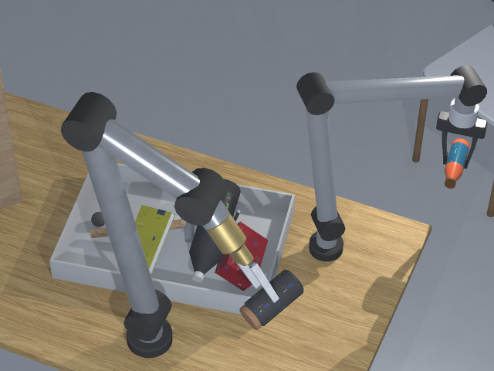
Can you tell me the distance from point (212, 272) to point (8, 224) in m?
0.615

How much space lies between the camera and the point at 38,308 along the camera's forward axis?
11.943 feet

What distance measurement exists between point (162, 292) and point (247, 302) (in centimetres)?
48.0

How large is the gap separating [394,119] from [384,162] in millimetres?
249

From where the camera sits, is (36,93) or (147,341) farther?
(36,93)

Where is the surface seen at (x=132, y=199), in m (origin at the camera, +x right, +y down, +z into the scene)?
(-0.335, 0.039, 3.917)

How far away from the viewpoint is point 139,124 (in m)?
5.333

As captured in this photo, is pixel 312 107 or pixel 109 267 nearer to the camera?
pixel 312 107

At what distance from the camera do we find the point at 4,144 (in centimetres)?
372.3

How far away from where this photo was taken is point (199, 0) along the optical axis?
5.872 meters

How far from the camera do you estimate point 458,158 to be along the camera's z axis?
3.685 meters

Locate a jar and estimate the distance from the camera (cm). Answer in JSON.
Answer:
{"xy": [265, 304], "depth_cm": 320.8}

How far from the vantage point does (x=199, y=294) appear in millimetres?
3613

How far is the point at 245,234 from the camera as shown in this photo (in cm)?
370.7

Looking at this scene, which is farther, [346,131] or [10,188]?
[346,131]

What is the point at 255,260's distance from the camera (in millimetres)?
3684

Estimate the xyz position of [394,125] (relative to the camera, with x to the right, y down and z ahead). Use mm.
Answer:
(589, -238, 5343)

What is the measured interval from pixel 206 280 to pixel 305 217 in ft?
1.211
